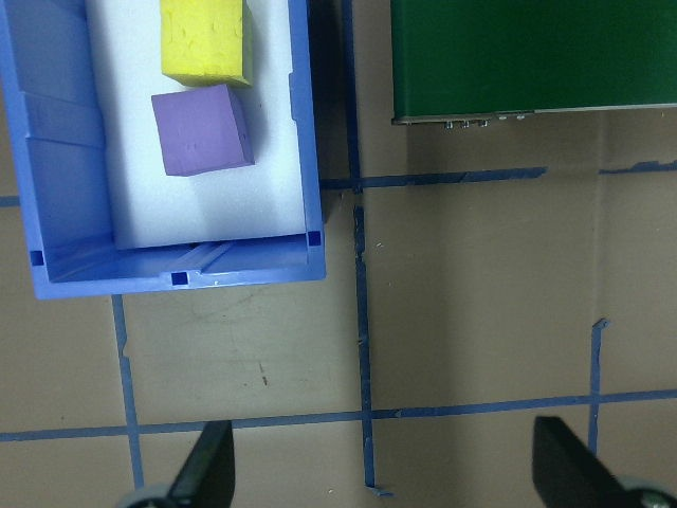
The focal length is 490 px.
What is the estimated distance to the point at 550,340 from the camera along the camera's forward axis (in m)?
0.50

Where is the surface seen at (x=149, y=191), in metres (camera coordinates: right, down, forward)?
(-0.171, -0.056, 0.433)

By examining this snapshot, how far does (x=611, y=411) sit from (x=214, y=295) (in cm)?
43.1

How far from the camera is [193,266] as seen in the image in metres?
0.35

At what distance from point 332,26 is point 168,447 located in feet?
1.47

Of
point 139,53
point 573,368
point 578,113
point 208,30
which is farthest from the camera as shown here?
point 573,368

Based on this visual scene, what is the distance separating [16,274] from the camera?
477 mm

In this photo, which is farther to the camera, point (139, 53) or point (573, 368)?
point (573, 368)

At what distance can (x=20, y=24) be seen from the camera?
32.4cm

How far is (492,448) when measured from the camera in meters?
0.52

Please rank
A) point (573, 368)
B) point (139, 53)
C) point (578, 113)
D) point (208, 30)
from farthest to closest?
1. point (573, 368)
2. point (578, 113)
3. point (139, 53)
4. point (208, 30)

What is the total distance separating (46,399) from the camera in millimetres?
499

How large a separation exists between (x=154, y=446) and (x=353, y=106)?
1.313 ft

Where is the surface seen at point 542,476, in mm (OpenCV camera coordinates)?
(55, 62, 135)

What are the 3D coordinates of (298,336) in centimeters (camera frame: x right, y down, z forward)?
(-4.4, 8.2, 49.4)

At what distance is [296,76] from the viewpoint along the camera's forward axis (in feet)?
1.05

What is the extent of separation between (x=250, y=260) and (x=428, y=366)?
0.23 m

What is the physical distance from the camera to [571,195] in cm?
47.7

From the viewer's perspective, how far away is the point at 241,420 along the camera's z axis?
50.8 cm

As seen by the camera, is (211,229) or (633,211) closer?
(211,229)

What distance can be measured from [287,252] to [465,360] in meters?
0.23

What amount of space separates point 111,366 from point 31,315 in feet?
0.30
